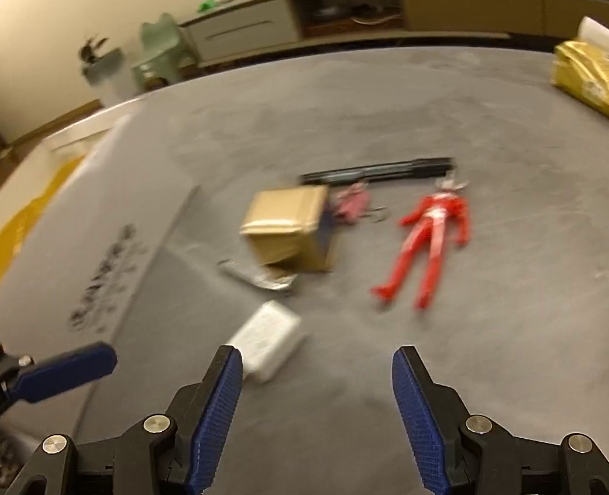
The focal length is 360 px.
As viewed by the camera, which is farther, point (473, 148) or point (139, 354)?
point (473, 148)

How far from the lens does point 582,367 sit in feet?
0.515

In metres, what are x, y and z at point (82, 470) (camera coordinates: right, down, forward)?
(-0.052, 0.051, 0.060)

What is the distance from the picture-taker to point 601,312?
0.171 m

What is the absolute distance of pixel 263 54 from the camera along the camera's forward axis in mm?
1621

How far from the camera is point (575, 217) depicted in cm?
22.0

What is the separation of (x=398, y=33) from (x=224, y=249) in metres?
1.399

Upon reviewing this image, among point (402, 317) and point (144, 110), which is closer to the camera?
point (402, 317)

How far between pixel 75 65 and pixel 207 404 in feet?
11.316

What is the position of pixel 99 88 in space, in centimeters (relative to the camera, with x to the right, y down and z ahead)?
(-146.9, -114.4, 209.8)

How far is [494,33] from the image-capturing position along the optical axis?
1096 millimetres

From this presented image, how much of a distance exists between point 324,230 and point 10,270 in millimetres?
227

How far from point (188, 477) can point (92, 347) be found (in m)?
0.118

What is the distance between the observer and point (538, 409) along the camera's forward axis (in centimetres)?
15.4

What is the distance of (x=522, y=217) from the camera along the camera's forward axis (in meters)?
0.236

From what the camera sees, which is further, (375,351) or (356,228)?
(356,228)

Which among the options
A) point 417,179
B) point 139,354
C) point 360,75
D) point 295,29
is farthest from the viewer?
point 295,29

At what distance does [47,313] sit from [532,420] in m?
0.326

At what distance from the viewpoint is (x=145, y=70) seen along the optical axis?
181.2cm

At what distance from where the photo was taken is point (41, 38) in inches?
86.30

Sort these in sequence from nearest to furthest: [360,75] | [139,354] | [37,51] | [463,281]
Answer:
[463,281]
[139,354]
[360,75]
[37,51]

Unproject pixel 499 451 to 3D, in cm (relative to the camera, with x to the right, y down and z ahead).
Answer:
(4.3, 4.5, 6.2)

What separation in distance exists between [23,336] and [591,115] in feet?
1.835
